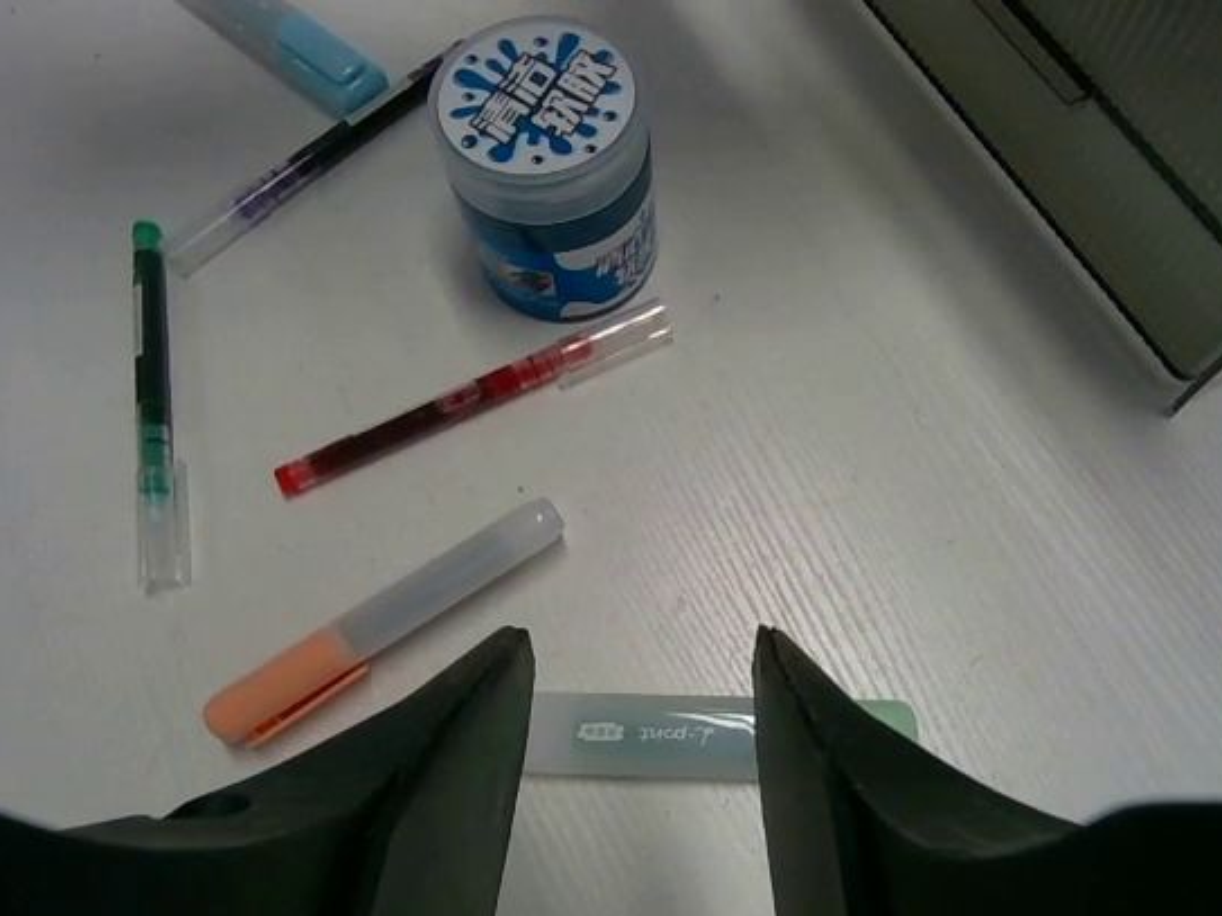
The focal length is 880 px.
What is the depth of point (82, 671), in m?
0.274
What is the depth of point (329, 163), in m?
0.333
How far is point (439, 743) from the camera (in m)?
0.095
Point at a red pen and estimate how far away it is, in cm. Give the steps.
Location: (583, 354)
Edge pixels: (277, 483), (667, 319)
Size in pixels = sqrt((667 - 277)^2 + (483 - 319)^2) = 423 px
Actual size: about 14.1 cm
Distance = focal length * actual size / size in pixels = 880 * 14.1 / 423 = 29.3 cm
